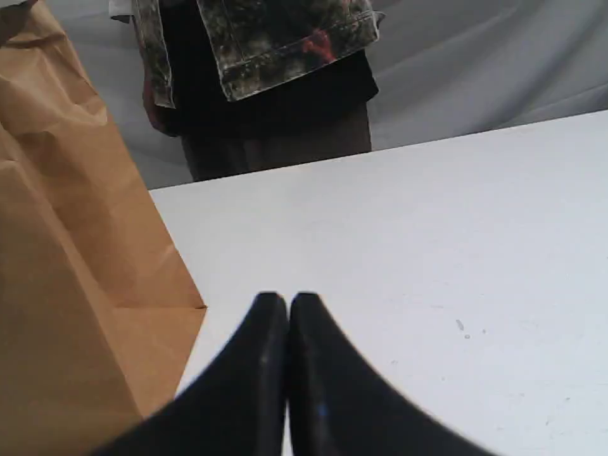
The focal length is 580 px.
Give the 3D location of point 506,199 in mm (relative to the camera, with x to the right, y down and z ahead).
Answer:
(172, -25, 496)

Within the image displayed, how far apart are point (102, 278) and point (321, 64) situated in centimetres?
46.4

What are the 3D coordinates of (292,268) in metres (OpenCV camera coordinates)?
(-0.010, 0.034, 0.483)

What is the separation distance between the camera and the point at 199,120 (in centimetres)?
80.6

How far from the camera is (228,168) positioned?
858 millimetres

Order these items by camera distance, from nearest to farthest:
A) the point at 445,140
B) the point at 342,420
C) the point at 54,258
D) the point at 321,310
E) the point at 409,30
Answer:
the point at 342,420 < the point at 321,310 < the point at 54,258 < the point at 445,140 < the point at 409,30

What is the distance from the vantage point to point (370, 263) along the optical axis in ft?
1.521

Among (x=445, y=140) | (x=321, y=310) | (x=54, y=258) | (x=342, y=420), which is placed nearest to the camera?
(x=342, y=420)

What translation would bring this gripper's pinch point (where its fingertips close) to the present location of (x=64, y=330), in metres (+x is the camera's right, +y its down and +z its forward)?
(-0.120, 0.031, 0.176)

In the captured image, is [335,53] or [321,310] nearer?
[321,310]

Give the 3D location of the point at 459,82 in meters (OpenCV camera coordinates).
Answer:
(0.292, -0.275, 1.079)

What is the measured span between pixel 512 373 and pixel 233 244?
279 millimetres

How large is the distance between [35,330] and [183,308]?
13.6cm

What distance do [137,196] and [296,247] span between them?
182mm

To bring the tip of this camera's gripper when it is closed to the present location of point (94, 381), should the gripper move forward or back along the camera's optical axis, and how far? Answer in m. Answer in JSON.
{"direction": "forward", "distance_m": 0.195}

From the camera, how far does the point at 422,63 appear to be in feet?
3.477

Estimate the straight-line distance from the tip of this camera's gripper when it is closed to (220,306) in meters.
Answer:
0.347

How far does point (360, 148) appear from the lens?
83.5cm

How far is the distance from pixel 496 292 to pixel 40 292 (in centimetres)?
28.8

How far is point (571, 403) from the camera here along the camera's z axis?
12.58 inches

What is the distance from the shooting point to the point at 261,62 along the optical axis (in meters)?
0.713

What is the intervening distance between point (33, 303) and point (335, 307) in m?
0.213

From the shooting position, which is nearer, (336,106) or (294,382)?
(294,382)

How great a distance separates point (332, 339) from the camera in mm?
95

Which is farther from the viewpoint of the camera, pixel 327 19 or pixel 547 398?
pixel 327 19

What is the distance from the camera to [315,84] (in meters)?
0.751

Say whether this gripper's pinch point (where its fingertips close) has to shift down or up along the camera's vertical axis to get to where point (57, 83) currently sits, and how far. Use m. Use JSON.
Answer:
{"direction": "up", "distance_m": 0.101}
